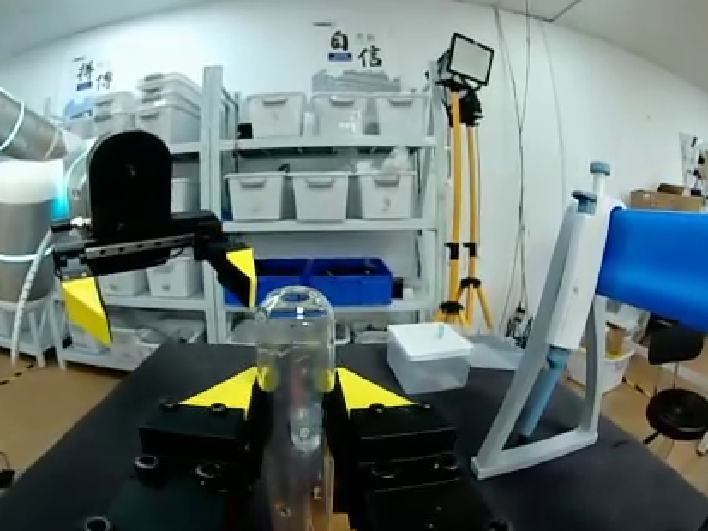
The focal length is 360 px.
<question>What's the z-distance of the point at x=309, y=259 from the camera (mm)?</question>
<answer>I'd estimate 2268 millimetres.</answer>
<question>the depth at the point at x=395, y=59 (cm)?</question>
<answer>Its depth is about 219.0 centimetres.</answer>
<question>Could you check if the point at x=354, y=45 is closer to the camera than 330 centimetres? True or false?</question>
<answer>True</answer>
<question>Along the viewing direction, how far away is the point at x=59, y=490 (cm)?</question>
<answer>Approximately 21.8 centimetres.</answer>
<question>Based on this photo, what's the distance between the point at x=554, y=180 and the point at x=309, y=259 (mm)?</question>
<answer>My estimate is 1934 millimetres.</answer>
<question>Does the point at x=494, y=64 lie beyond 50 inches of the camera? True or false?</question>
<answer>True</answer>
